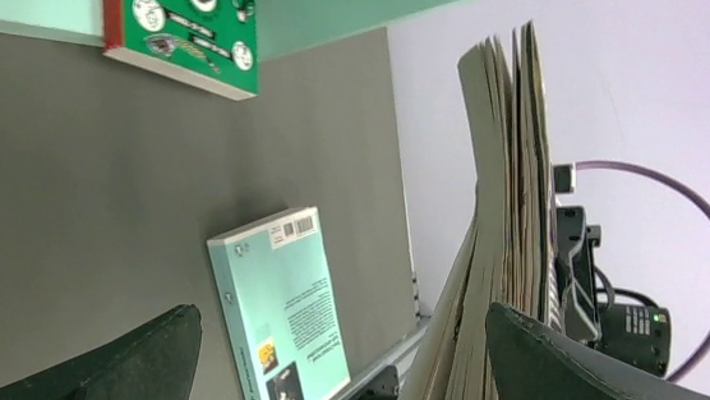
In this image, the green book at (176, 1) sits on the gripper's left.
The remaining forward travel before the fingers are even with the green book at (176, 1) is 10.8 in.
